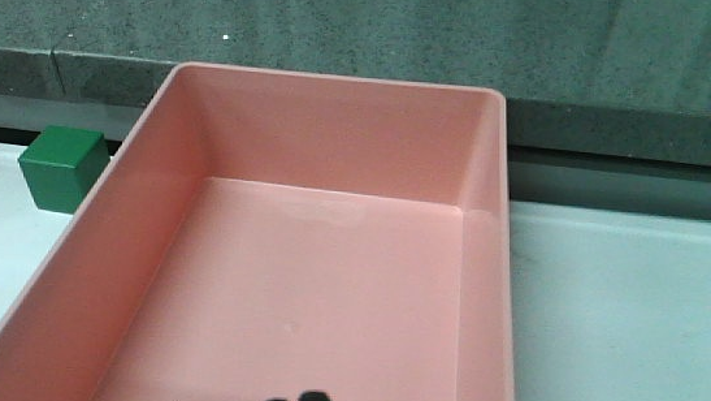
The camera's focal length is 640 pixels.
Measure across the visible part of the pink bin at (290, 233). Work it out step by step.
True size ≈ 24.0 cm
Edges: (20, 296), (509, 318)
Apparent size = √((509 − 20)² + (318 − 296)²) = 489 px
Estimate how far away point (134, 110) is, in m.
0.53
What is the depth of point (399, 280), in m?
0.46
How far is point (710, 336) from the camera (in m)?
0.43
